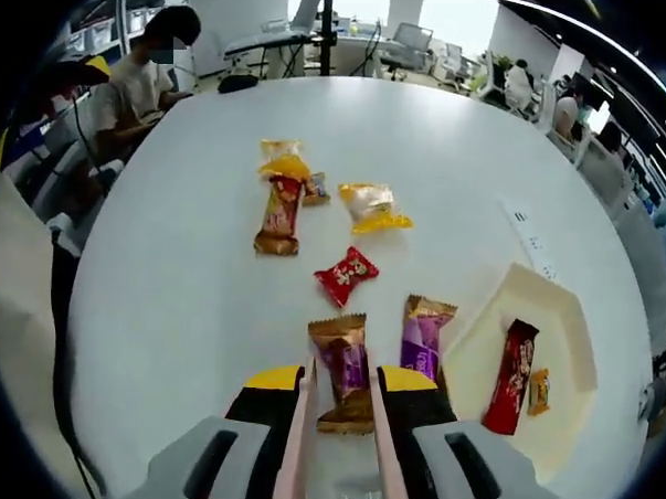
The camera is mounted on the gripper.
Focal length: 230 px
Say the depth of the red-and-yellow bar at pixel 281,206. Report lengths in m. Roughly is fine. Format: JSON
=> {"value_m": 0.20}
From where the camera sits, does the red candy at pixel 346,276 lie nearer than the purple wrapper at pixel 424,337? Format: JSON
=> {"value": false}
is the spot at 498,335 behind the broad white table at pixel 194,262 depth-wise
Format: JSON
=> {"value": false}
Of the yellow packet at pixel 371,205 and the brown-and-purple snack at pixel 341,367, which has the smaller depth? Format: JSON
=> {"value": "brown-and-purple snack"}
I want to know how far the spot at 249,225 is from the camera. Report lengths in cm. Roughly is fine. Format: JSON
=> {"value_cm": 20}
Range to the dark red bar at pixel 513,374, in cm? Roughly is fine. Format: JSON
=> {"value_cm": 12}
